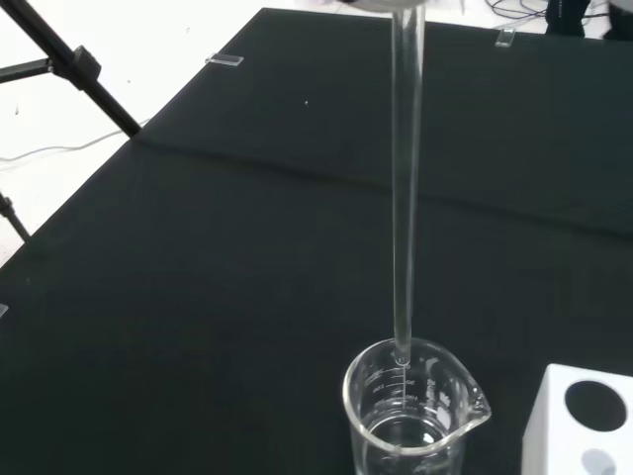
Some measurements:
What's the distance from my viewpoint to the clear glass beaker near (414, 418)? 38.5 cm.
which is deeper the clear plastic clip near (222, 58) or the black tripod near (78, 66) The clear plastic clip.
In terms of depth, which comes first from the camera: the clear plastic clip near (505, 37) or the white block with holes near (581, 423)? The white block with holes.
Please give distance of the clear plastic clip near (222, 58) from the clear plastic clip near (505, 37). 36.1 cm.
